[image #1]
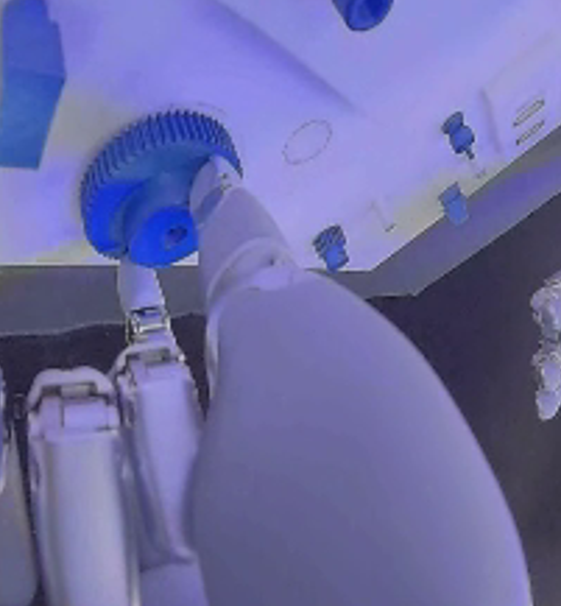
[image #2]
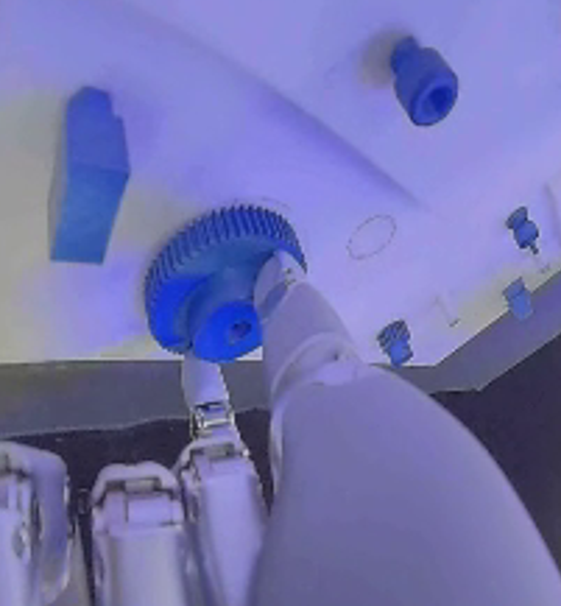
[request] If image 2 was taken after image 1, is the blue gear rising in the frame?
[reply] no
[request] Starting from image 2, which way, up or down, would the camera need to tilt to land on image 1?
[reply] down
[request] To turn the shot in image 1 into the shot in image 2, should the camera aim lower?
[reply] no
